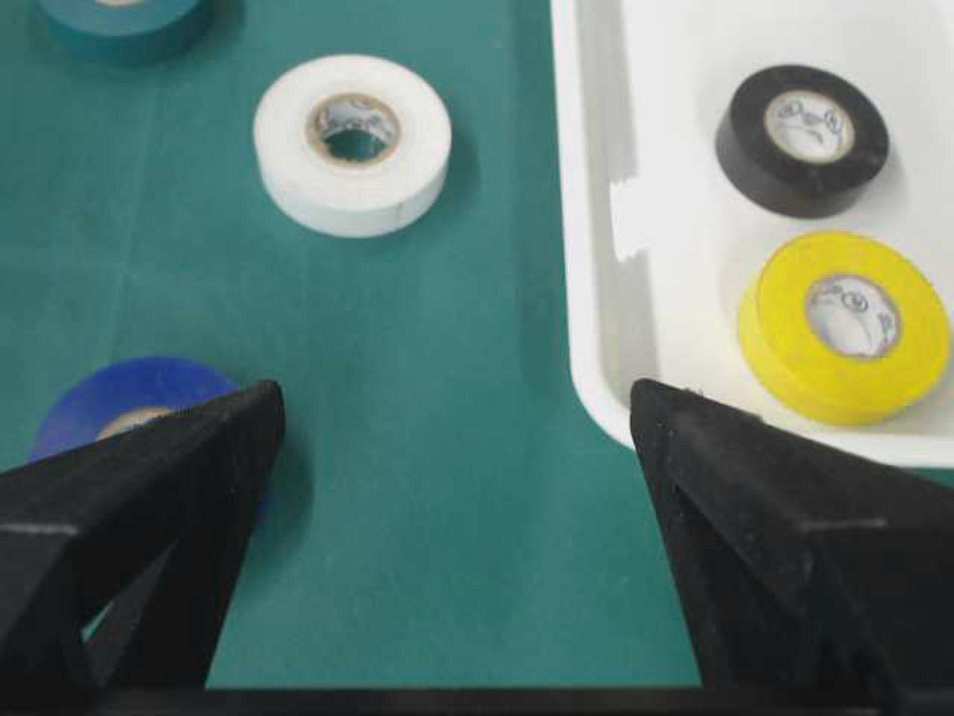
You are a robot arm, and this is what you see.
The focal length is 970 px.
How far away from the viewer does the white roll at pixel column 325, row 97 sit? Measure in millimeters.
Roughly 378 mm.
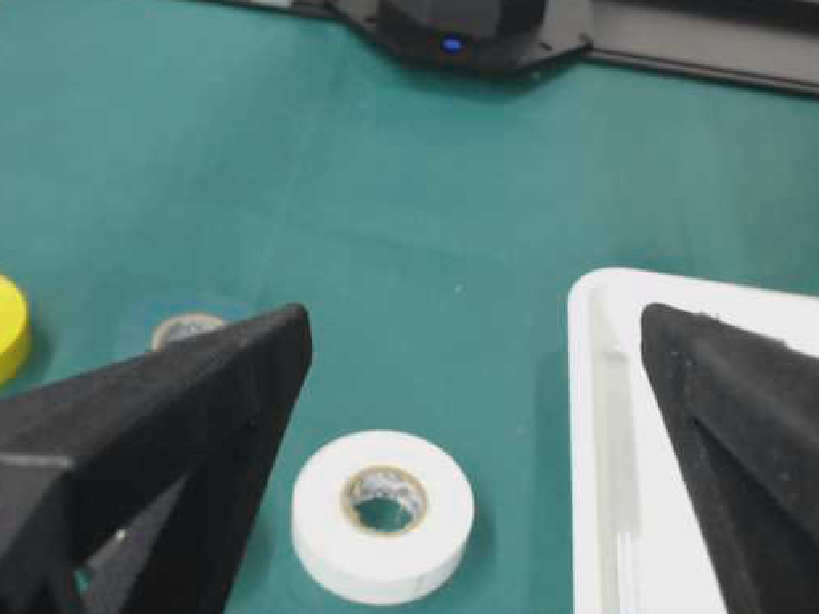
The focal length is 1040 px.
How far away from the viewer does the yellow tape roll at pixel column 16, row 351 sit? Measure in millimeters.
Roughly 467 mm.
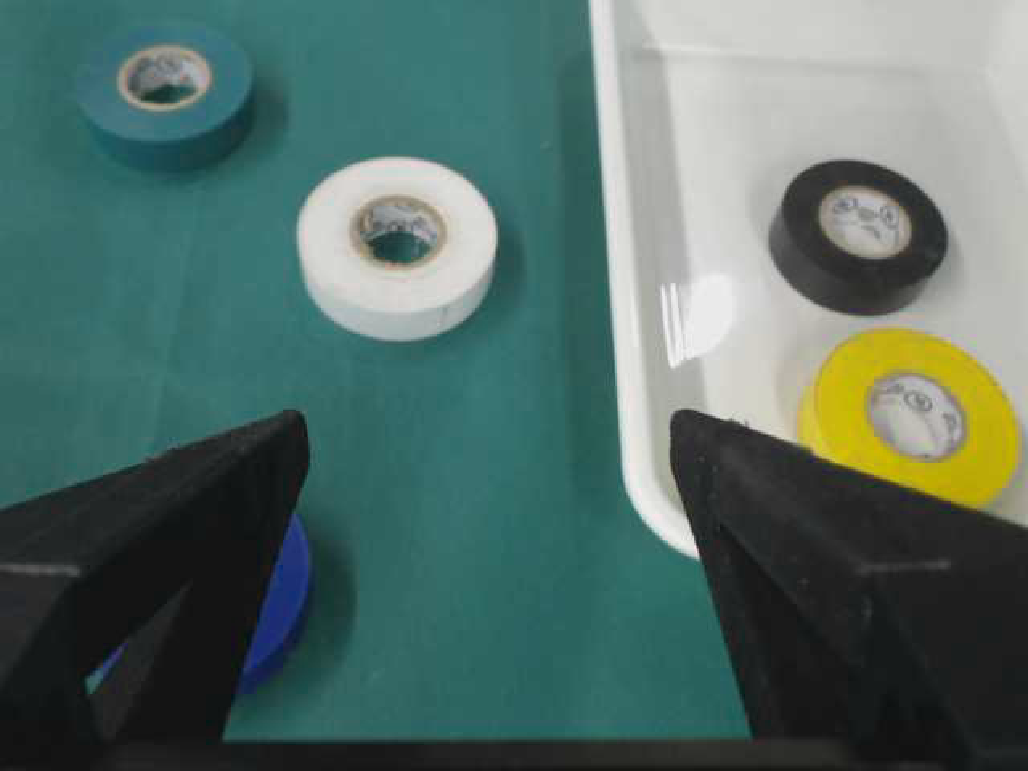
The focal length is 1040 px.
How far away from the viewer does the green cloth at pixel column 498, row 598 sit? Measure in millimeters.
Roughly 341 mm.
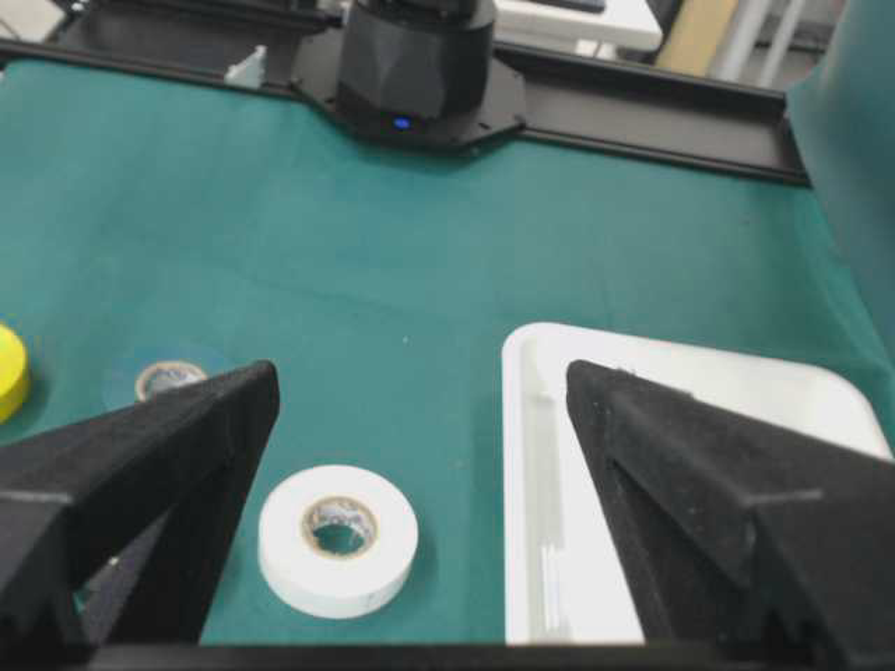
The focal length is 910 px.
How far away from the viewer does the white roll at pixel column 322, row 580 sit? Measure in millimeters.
Roughly 404 mm.
